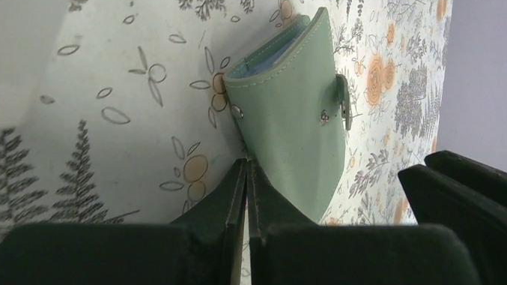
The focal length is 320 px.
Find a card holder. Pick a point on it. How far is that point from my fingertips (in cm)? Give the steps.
Where the fingertips would meet: at (247, 165), depth ≈ 14.9 cm
Card holder: at (286, 89), depth ≈ 13.9 cm
Forward = object depth − fingertip depth = 13.9 − 14.9 = -1.0 cm
Right of the fingertips ≈ 1.7 cm
Down from the fingertips ≈ -3.4 cm
Total distance = √(forward² + right² + down²) = √((-1.0)² + 1.7² + (-3.4)²) = 3.9 cm
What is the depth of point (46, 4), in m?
0.08
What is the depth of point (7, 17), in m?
0.08
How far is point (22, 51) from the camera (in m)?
0.08
